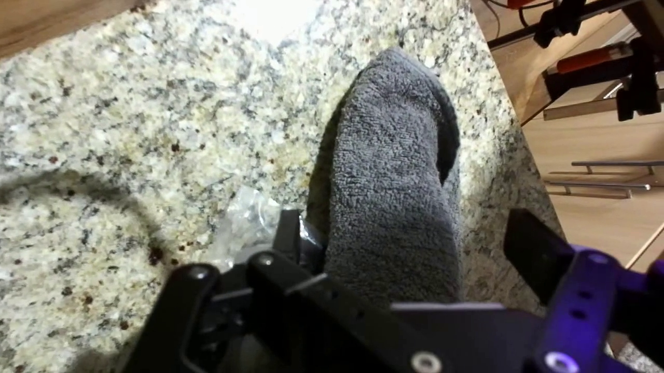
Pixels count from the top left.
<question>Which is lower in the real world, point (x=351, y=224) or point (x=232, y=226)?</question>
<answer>Point (x=232, y=226)</answer>
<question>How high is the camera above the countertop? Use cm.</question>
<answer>25.7 cm</answer>
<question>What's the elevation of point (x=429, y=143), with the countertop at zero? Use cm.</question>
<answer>4.2 cm</answer>
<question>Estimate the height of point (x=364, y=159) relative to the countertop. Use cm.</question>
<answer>3.5 cm</answer>
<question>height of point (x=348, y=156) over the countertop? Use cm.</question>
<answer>2.9 cm</answer>
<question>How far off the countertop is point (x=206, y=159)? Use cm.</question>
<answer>0.0 cm</answer>
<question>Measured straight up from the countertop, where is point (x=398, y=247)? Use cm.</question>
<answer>6.6 cm</answer>
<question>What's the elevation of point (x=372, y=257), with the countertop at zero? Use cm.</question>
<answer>6.1 cm</answer>
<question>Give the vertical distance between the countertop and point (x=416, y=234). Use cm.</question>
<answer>6.7 cm</answer>
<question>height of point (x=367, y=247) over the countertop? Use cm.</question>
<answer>5.7 cm</answer>
